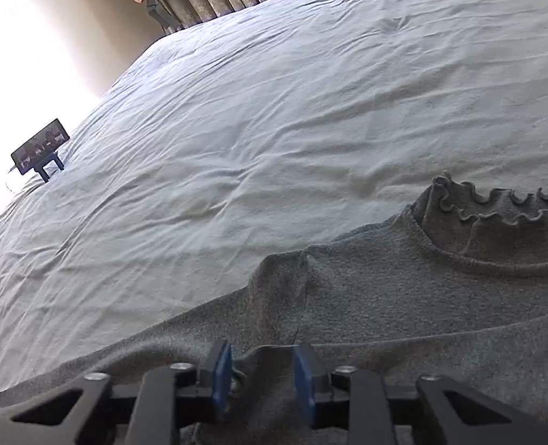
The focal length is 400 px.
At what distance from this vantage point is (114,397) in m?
0.083

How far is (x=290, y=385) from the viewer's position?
7.94 inches

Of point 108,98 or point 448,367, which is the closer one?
point 448,367

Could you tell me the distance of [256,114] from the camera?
1.663 feet

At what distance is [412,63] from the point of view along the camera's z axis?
420 millimetres

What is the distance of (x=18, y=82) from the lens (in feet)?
5.269

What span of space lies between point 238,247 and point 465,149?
19.8 cm

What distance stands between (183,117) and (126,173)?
5.55 inches

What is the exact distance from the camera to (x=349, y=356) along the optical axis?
20.4 cm

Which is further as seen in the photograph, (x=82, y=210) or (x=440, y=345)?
(x=82, y=210)

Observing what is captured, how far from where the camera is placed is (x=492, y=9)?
1.485 ft

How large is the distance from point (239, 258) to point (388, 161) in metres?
0.144

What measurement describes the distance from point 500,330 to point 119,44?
244.6 cm

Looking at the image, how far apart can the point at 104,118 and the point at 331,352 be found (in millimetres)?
1022

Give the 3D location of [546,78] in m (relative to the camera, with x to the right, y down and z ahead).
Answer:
(0.258, -0.143, 0.294)

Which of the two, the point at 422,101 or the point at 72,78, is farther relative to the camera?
the point at 72,78

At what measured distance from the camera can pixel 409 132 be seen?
328 mm

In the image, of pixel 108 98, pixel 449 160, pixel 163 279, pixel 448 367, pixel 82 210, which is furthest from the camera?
pixel 108 98

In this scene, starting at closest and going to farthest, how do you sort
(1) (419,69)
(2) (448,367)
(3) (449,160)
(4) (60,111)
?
(2) (448,367), (3) (449,160), (1) (419,69), (4) (60,111)

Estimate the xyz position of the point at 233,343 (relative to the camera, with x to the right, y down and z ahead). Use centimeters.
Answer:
(-2.6, 8.0, 25.2)

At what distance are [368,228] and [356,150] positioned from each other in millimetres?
105

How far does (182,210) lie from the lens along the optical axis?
1.352 ft

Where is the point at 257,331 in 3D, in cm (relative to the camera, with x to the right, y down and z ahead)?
(-1.0, 6.8, 24.3)
